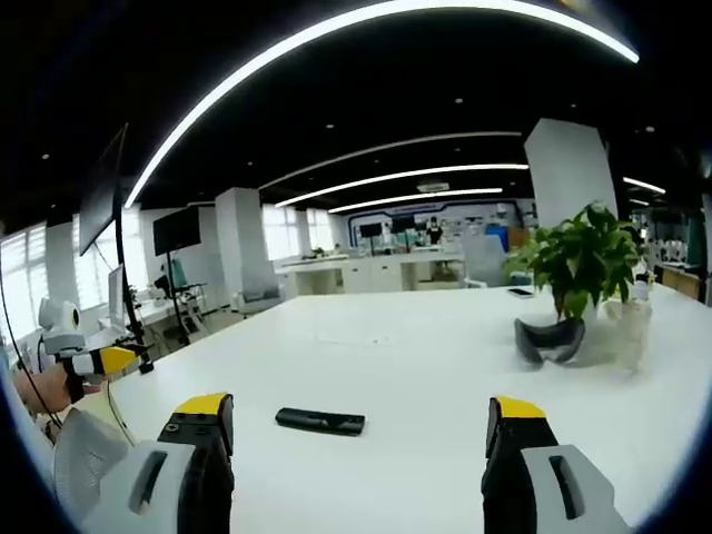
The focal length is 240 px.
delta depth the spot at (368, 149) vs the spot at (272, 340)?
by 1.952 m
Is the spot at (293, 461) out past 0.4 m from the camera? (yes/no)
No.
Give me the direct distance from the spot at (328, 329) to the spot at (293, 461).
I'd say 0.521 m.
